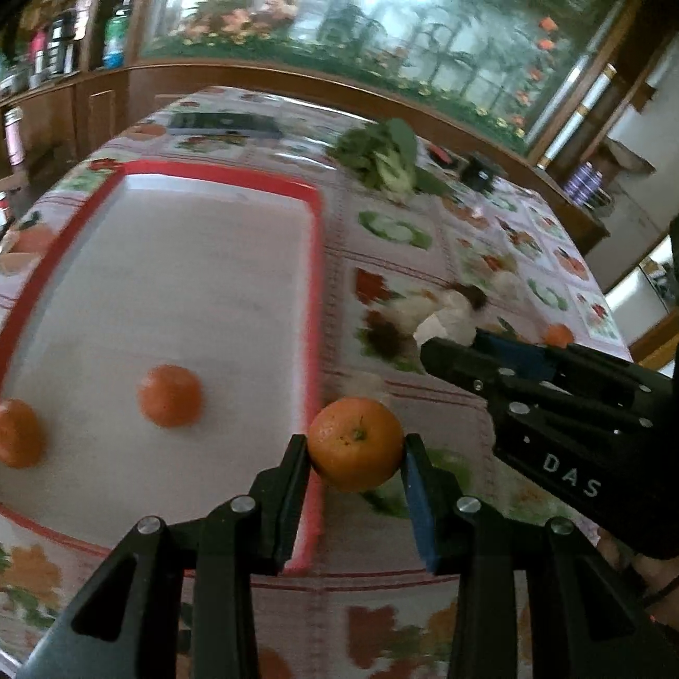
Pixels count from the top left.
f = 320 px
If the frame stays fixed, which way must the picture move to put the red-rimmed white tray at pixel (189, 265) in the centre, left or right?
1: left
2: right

2

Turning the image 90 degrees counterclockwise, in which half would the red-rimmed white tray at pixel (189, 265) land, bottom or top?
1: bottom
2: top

1

